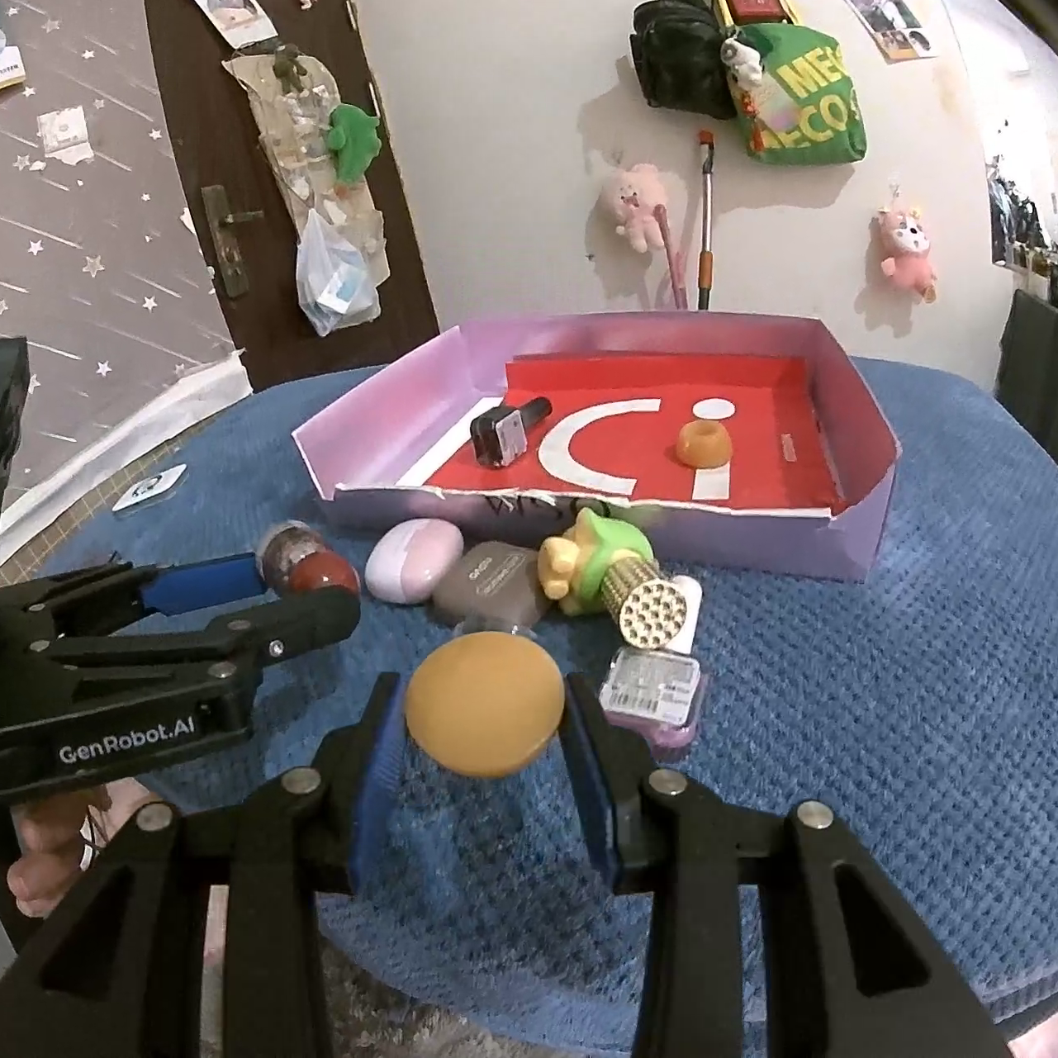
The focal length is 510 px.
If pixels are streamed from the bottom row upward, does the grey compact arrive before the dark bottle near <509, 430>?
yes

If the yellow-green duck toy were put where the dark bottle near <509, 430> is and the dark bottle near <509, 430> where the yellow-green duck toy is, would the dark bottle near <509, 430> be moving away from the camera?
no

